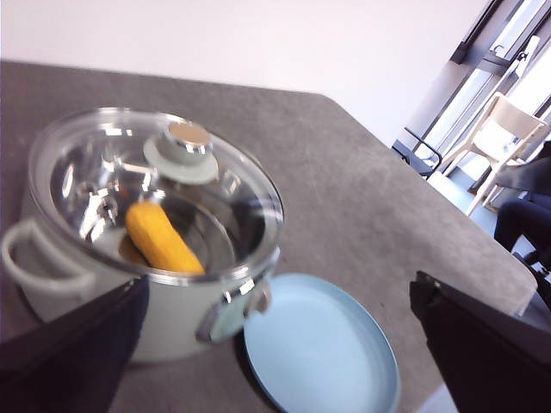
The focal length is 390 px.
the depth at the point at (263,177) (inches)? Just the number.
Answer:
18.4
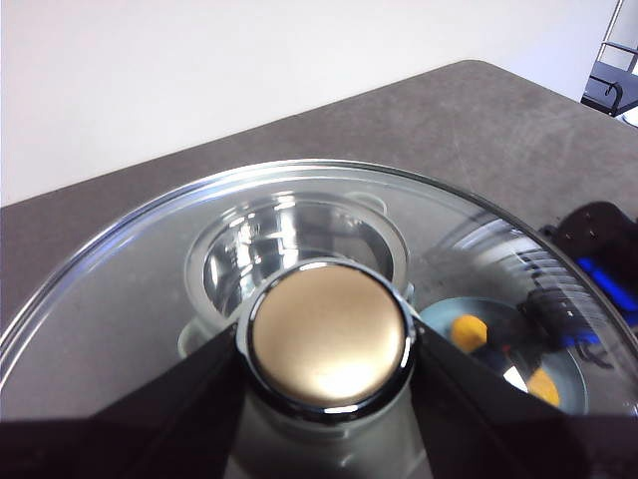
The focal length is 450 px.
the depth at the point at (493,137) (inches)? Just the number.
Answer:
35.2
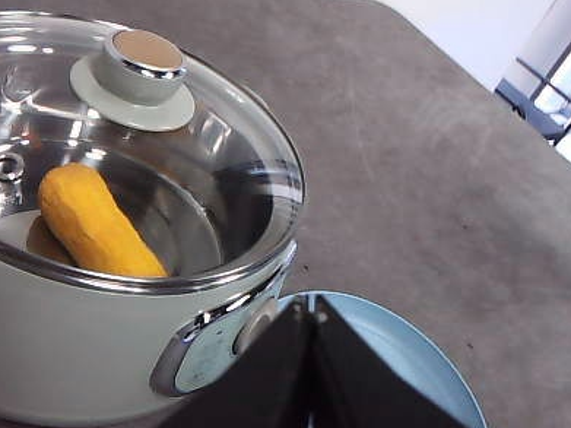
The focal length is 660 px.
the depth at the corn at (97,221) (inches)? Just the number.
Answer:
15.6
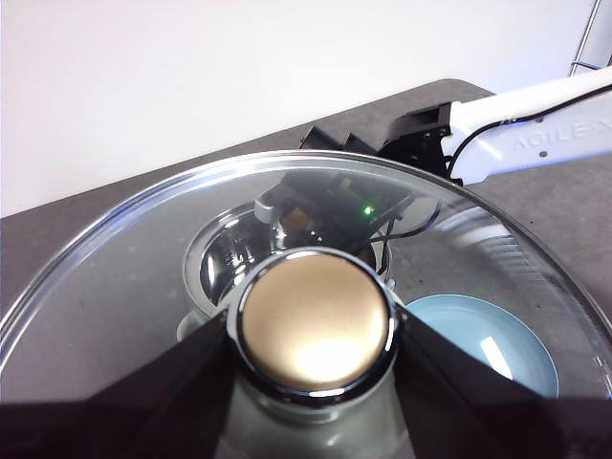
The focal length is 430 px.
the depth at the knob at (316,320) (inches)? Just the number.
Answer:
4.1
